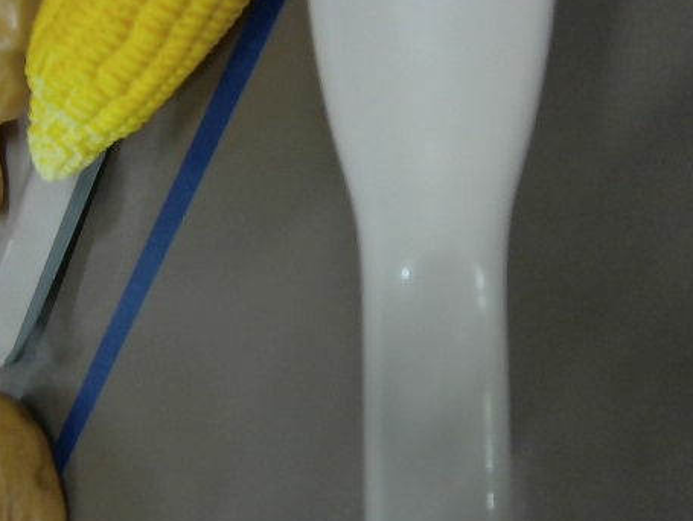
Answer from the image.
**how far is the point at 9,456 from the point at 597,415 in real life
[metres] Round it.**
My estimate is 0.22 m.

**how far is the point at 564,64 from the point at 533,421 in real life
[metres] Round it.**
My estimate is 0.08 m.

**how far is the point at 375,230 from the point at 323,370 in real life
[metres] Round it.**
My estimate is 0.09 m.

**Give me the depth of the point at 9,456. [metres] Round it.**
I'd estimate 0.27 m.

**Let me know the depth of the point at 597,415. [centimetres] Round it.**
Its depth is about 15 cm.

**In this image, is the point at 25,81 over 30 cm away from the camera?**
no

